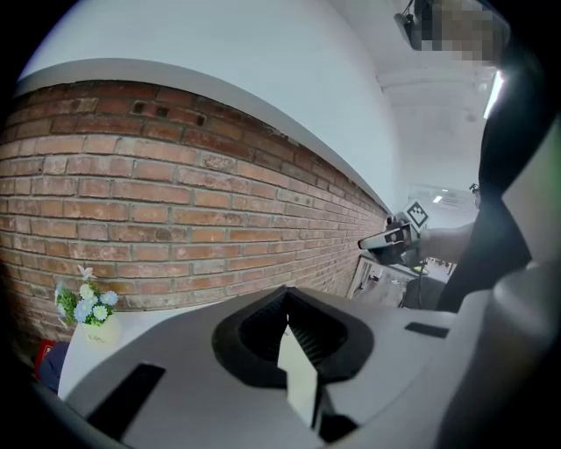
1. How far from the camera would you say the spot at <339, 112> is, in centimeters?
47.8 centimeters
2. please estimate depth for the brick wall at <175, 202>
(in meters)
0.318 meters
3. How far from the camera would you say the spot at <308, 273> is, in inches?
32.7 inches
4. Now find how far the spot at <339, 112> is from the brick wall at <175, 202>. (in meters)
0.748 meters
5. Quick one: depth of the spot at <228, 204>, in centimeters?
42.4 centimeters
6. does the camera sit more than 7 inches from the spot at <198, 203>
Yes
